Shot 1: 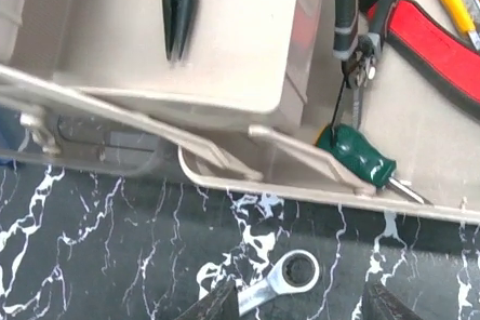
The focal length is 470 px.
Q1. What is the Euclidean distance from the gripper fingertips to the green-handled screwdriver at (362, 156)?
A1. 19.6 cm.

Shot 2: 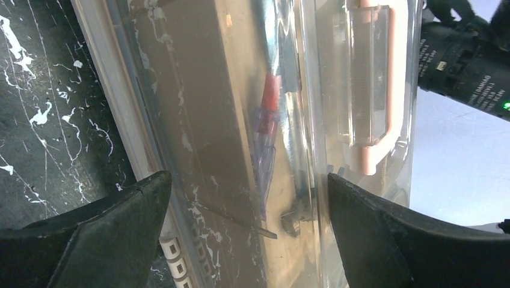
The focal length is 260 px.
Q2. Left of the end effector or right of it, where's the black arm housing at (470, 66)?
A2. Right.

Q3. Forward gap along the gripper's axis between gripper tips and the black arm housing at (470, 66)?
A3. 9.7 cm.

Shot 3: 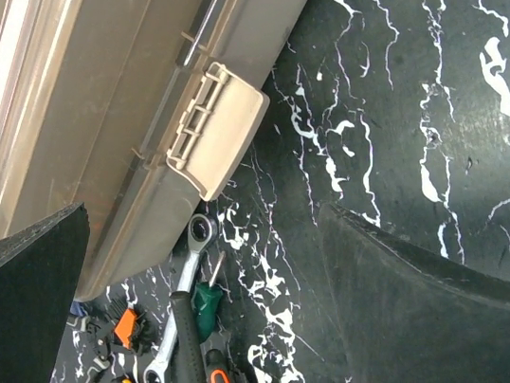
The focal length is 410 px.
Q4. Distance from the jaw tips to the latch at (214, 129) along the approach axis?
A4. 12.8 cm.

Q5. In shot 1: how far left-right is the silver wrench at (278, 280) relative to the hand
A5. 1.6 cm to the left.

